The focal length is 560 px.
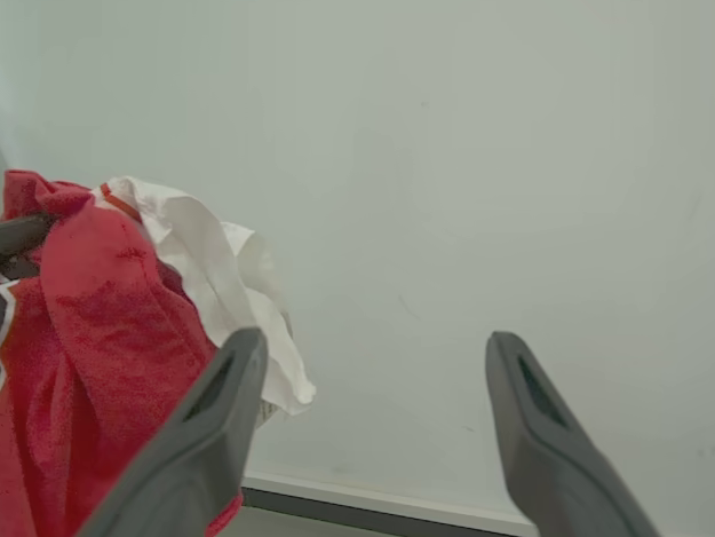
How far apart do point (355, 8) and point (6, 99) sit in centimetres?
60.3

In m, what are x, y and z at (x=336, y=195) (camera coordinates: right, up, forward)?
(-0.030, 0.091, 0.706)

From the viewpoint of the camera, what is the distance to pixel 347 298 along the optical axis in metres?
0.741

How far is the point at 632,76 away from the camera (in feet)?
1.769

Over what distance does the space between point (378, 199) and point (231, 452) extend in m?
0.610

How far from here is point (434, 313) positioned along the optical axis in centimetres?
69.5

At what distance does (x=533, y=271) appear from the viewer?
63.0cm

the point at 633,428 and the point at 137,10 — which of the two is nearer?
the point at 633,428

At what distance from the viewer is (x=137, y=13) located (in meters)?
0.748

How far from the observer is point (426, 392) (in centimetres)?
73.3

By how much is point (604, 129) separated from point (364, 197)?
0.916ft

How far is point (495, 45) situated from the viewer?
0.583m

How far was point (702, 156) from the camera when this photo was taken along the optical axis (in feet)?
1.742

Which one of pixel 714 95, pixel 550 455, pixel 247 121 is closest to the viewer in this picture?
pixel 550 455

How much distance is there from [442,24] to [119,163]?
507 mm

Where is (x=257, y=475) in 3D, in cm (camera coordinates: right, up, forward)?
(-16.9, -34.0, 89.3)

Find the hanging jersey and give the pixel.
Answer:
(53, 371)

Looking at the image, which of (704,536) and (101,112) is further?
(101,112)
